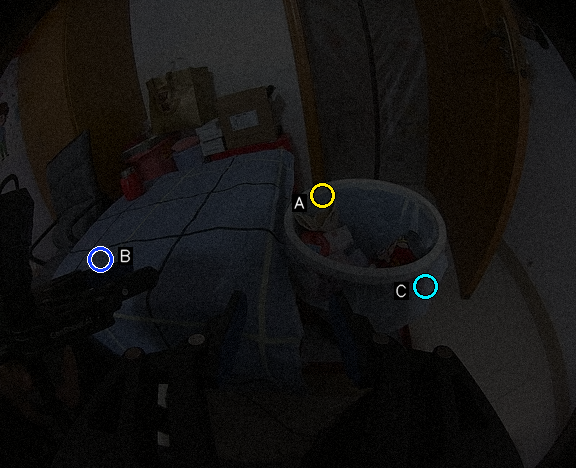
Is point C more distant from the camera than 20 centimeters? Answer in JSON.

{"estimate": true}

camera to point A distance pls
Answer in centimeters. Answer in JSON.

{"estimate_cm": 39.6}

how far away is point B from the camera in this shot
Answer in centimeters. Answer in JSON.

{"estimate_cm": 34.5}

